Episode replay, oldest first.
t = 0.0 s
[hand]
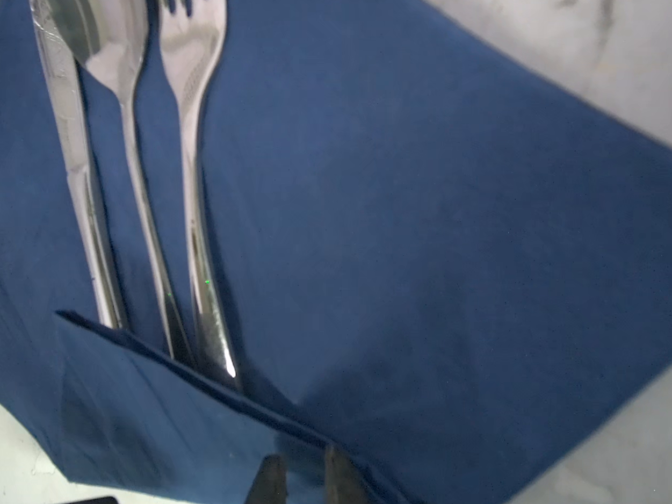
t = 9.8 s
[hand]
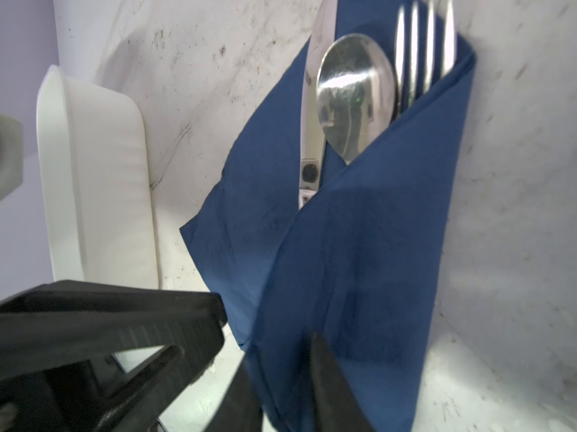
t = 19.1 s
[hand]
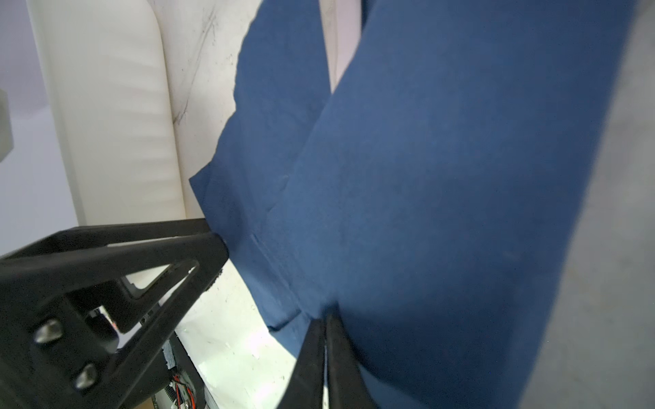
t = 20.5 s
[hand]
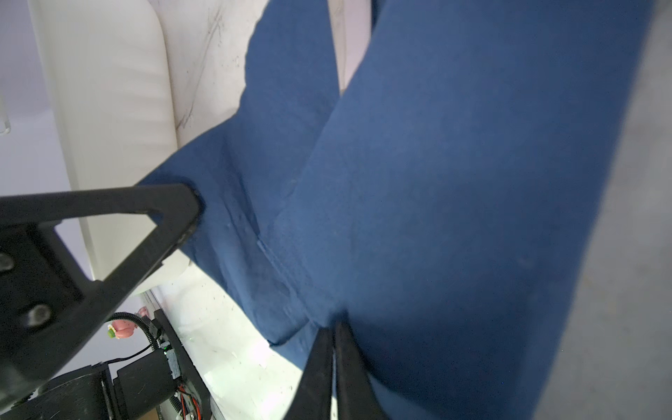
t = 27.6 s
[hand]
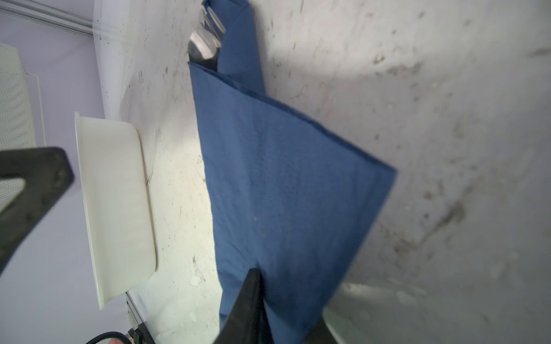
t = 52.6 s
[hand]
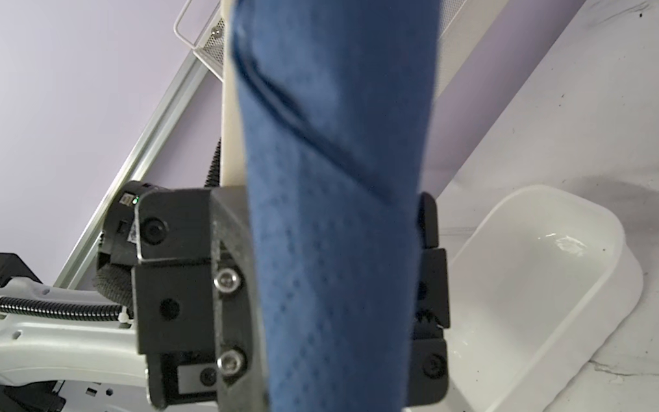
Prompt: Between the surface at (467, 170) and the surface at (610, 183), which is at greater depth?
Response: The surface at (467, 170).

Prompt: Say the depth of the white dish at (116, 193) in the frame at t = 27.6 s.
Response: 247 mm.

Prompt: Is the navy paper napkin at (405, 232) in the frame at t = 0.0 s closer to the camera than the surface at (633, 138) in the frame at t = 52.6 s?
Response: Yes.

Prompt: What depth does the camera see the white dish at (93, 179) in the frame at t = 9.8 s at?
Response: 211 mm.

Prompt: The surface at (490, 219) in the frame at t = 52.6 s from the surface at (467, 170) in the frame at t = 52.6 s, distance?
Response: 223 mm.

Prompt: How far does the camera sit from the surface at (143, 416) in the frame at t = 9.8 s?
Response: 85 mm.

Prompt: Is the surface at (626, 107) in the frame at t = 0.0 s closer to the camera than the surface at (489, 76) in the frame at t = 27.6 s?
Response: No.

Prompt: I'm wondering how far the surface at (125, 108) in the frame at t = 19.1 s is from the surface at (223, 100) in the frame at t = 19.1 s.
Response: 88 mm.

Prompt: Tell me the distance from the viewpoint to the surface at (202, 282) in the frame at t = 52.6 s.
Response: 134 mm.

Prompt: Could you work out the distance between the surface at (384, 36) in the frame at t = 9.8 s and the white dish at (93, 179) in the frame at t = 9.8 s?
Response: 243 mm.

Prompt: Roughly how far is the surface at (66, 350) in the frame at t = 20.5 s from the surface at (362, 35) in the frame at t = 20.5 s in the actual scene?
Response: 140 mm.

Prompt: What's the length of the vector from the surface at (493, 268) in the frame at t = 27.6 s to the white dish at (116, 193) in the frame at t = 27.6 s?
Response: 323 mm.

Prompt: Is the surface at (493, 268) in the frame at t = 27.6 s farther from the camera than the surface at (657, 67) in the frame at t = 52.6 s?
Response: No.

